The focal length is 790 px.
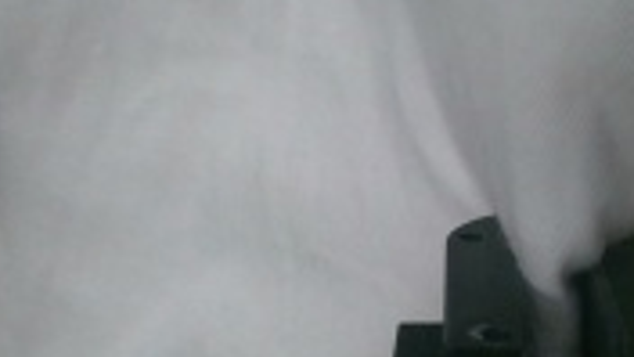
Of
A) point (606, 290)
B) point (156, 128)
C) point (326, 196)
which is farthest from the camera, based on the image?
point (156, 128)

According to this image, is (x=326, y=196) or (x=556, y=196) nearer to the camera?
(x=556, y=196)

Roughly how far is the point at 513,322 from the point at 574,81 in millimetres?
25

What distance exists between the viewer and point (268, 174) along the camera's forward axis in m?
0.130

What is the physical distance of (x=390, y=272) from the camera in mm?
109

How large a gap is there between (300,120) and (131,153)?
0.038 m

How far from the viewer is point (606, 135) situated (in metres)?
0.076

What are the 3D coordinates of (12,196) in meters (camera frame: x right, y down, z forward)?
(-0.056, 0.004, 0.160)

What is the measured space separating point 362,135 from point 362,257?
1.8 centimetres

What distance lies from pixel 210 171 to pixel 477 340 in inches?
3.04

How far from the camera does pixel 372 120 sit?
0.112 m

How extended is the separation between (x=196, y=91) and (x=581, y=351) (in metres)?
0.083

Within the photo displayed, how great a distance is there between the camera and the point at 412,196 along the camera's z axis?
104 millimetres

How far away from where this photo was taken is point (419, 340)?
0.265ft

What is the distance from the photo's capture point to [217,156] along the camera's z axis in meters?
0.138

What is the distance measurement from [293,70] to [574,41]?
0.060m

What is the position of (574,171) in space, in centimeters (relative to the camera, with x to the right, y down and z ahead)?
(2.7, -0.1, 7.8)

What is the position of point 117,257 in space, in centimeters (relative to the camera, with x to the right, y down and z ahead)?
(-3.6, 1.5, 15.1)

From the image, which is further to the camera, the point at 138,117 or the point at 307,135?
the point at 138,117

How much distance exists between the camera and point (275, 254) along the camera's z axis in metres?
0.129

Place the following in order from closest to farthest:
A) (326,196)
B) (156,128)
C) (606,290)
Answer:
1. (606,290)
2. (326,196)
3. (156,128)

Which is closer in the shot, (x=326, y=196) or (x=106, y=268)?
(x=326, y=196)

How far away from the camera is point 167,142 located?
0.144m
